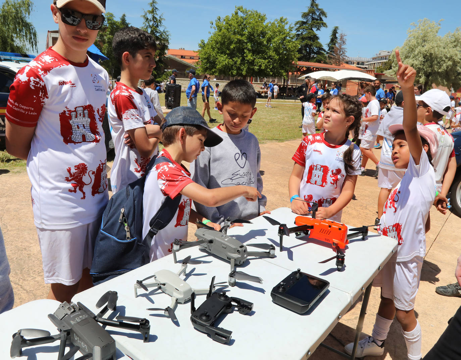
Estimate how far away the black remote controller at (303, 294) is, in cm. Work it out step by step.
Opposite edges: (270, 295), (329, 283)
True span ≈ 25.1 cm
Span in pixels = √((329 - 270)² + (295 - 283)²) = 60 px
Focal length ≈ 320 px
Distance = focal length · true span / span in pixels = 320 · 25.1 / 60 = 133.9 cm
